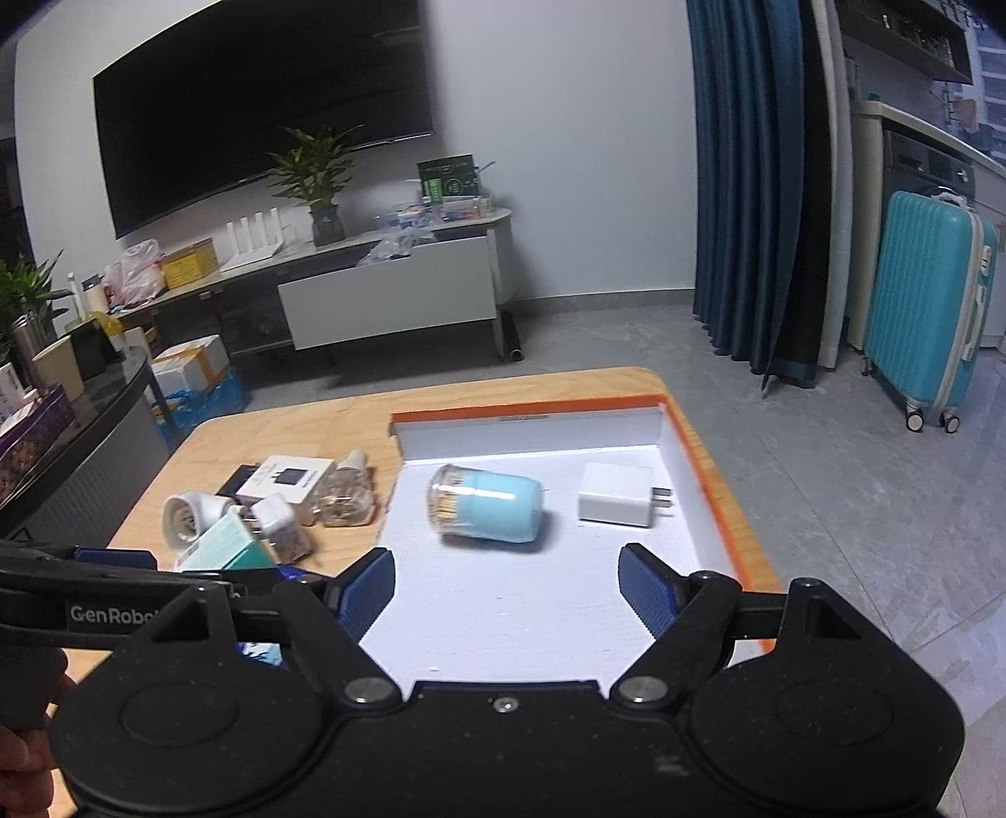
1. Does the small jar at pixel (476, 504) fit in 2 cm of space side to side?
No.
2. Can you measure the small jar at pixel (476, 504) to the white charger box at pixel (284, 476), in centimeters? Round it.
18
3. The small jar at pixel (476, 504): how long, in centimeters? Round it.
7
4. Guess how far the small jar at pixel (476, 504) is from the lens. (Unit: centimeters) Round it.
29
